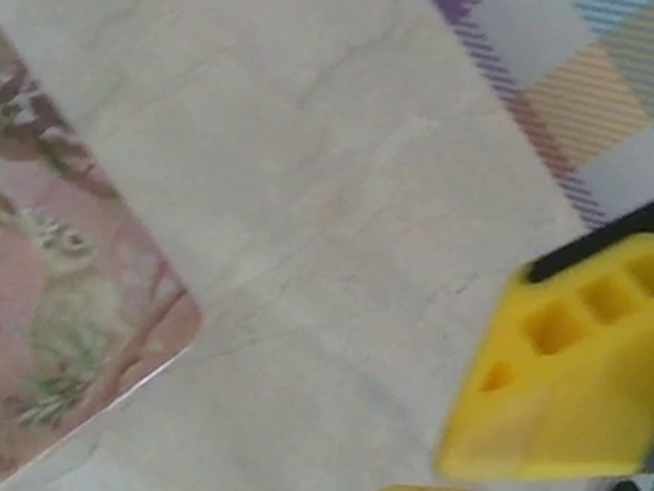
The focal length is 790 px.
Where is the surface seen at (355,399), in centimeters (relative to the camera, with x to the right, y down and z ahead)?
(1.7, 8.8, 45.8)

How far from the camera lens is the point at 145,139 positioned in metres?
0.45

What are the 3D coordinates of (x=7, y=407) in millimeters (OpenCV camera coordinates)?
(-104, 53, 273)

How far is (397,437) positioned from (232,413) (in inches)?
4.20

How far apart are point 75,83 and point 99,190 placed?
0.14 metres

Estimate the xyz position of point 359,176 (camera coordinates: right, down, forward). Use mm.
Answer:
(23, -47, 532)

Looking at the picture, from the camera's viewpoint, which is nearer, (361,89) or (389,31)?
(361,89)

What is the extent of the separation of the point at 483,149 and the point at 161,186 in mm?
286

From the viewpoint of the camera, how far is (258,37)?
1.741 ft

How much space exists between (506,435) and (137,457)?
0.28 metres

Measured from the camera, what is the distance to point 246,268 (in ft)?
1.48

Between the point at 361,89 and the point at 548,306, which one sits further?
the point at 361,89

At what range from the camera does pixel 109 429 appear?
37.6 centimetres

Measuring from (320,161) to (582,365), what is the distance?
39.5 cm

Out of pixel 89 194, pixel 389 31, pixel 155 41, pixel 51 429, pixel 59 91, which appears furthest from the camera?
pixel 389 31

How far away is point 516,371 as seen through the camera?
136 millimetres

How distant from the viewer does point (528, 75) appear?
2.328 feet

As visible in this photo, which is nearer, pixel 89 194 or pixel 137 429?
pixel 89 194

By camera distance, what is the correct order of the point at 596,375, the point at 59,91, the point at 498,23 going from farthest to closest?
the point at 498,23 → the point at 59,91 → the point at 596,375

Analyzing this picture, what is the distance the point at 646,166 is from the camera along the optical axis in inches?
26.53

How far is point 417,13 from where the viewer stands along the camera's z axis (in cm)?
64.8

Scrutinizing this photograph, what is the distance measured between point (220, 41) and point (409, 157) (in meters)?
0.15

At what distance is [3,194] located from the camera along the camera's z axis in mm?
300
